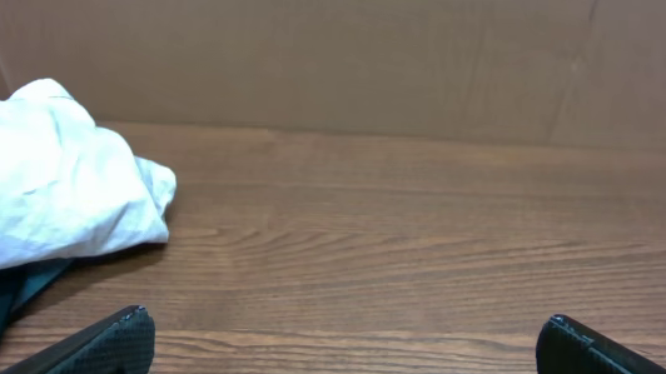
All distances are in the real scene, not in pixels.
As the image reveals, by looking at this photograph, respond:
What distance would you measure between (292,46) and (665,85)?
556mm

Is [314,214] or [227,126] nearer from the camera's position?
[314,214]

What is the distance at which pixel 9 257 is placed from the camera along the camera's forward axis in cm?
26.7

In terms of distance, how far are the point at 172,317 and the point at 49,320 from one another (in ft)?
0.275

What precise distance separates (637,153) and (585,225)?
294mm

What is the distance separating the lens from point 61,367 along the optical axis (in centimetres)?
6.8

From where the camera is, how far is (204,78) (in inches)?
22.89

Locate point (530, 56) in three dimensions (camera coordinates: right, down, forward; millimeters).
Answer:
(280, -185, 564)

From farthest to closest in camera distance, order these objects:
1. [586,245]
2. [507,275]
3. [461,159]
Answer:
[461,159] → [586,245] → [507,275]

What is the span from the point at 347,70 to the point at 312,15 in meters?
0.087

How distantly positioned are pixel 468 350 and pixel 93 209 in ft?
0.962

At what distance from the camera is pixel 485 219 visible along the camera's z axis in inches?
17.33

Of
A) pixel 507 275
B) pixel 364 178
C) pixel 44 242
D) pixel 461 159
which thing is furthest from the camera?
pixel 461 159

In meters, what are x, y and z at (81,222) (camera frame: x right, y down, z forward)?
(-0.179, 0.025, 0.297)

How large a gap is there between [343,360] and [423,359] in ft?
0.185

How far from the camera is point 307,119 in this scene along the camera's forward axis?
61.4cm

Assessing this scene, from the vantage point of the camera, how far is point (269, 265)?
359mm

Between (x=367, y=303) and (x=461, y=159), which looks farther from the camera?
(x=461, y=159)

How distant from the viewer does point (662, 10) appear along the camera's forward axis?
1.742ft

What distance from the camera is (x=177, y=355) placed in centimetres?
27.7

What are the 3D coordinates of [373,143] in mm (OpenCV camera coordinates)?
(60, -65, 599)

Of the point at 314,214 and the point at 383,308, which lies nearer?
the point at 383,308

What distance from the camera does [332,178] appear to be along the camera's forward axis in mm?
501
